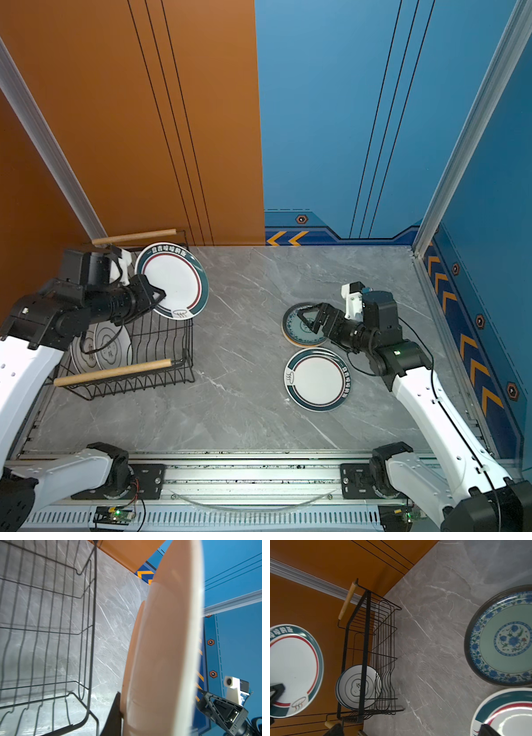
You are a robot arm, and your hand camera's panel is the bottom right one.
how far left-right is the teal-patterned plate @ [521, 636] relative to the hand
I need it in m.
0.171 m to the right
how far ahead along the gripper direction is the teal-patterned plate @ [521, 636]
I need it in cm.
13.4 cm
